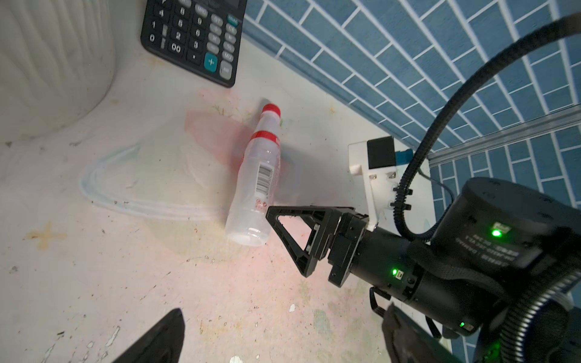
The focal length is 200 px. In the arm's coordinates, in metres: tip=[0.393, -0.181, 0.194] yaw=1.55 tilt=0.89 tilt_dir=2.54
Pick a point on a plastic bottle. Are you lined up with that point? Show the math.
Plastic bottle: at (247, 223)
Where the gripper would land if lowered vertically: (191, 278)
Error right in the image ≈ 0.040 m
Error up in the image ≈ 0.056 m
Image right, in the arm's axes = (cos(yaw), sin(yaw)) = (cos(1.55), sin(1.55)) = (0.021, 1.000)
Image up, in the arm's axes = (-sin(yaw), cos(yaw)) = (-1.000, 0.021)
Move = error right × image right + error up × image up = 0.040 × (0.021, 1.000) + 0.056 × (-1.000, 0.021) = (-0.055, 0.041) m
Goal = tip + move = (0.393, -0.181) + (-0.055, 0.041) = (0.338, -0.140) m
Distance to move = √((-0.055)² + 0.041²) = 0.069 m
Lined up (within 0.02 m)? 0.069 ≥ 0.02, so no
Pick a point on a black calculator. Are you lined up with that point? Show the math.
Black calculator: at (190, 32)
Where the gripper would land if lowered vertically: (191, 278)
Error right in the image ≈ -0.034 m
Error up in the image ≈ 0.298 m
Image right, in the arm's axes = (cos(yaw), sin(yaw)) = (cos(1.55), sin(1.55)) = (0.021, 1.000)
Image up, in the arm's axes = (-sin(yaw), cos(yaw)) = (-1.000, 0.021)
Move = error right × image right + error up × image up = -0.034 × (0.021, 1.000) + 0.298 × (-1.000, 0.021) = (-0.299, -0.028) m
Goal = tip + move = (0.393, -0.181) + (-0.299, -0.028) = (0.094, -0.209) m
Distance to move = √((-0.299)² + (-0.028)²) = 0.300 m
Lined up (within 0.02 m)? 0.300 ≥ 0.02, so no
